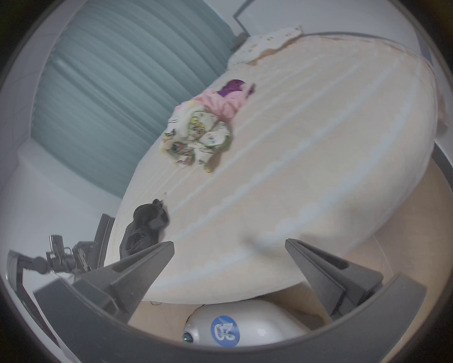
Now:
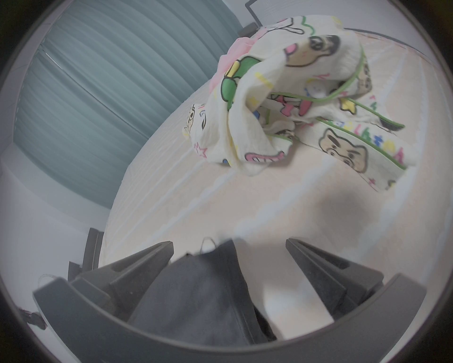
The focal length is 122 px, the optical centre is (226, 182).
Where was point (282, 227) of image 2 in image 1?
[180, 183]
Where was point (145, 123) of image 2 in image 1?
[151, 123]
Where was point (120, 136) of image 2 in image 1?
[130, 135]
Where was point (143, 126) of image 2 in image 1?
[149, 126]
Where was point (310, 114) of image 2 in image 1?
[186, 144]
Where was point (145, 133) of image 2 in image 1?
[152, 132]
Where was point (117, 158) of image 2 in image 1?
[128, 153]
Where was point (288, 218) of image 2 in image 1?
[182, 180]
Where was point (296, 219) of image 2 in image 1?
[183, 180]
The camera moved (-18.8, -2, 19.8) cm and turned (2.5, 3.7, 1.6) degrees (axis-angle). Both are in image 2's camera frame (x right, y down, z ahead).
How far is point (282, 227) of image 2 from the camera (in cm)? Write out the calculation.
In image 1: (180, 183)
Lens distortion: too large to triangulate
Depth ≈ 10.0 cm
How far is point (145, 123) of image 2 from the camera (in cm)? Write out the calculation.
In image 1: (151, 123)
Lens distortion: too large to triangulate
Depth ≈ 116.6 cm
